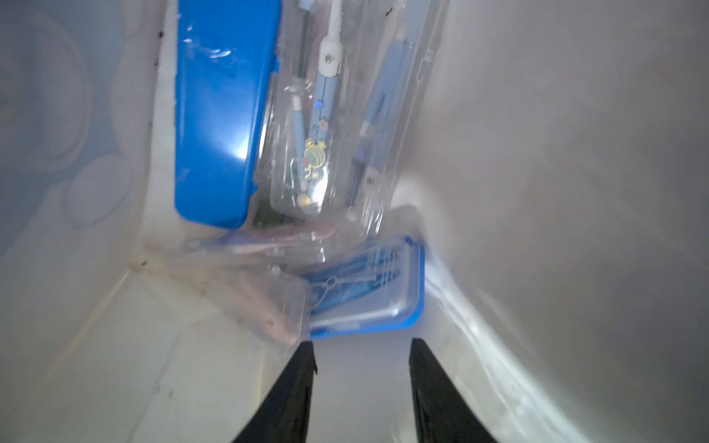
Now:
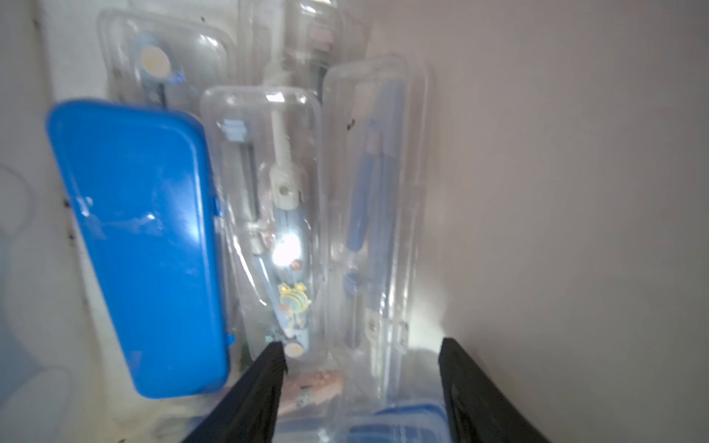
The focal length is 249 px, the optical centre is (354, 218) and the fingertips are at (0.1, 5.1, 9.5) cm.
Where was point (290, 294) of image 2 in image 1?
[313, 150]
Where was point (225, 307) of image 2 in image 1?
[259, 150]
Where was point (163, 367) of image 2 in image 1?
[201, 191]
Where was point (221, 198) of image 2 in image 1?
[281, 56]
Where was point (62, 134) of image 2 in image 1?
out of view
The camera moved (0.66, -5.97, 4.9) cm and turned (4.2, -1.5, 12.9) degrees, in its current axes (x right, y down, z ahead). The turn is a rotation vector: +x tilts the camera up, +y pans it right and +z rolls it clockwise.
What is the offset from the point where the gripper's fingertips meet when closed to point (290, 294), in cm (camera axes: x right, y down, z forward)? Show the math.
Match in image 1: (313, 150)
Lens distortion: small, but non-square pixels can throw off triangulation
Depth ≈ 13.0 cm
Right of the camera ≈ -3.4 cm
Down from the camera ≈ 3.7 cm
Offset = (right, down, depth) − fingertips = (-3.4, 3.7, 13.0) − (0.1, 5.1, 9.5) = (-3.5, -1.4, 3.5) cm
Between the fingers? no
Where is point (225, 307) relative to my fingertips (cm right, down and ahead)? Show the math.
Match in image 1: (259, 150)
Lens distortion: small, but non-square pixels can throw off triangulation
Depth ≈ 12.7 cm
Right of the camera ≈ -6.6 cm
Down from the camera ≈ 4.2 cm
Offset = (right, down, depth) − fingertips = (-6.6, 4.2, 12.7) − (0.1, 5.1, 9.5) = (-6.7, -0.9, 3.2) cm
Between the fingers? no
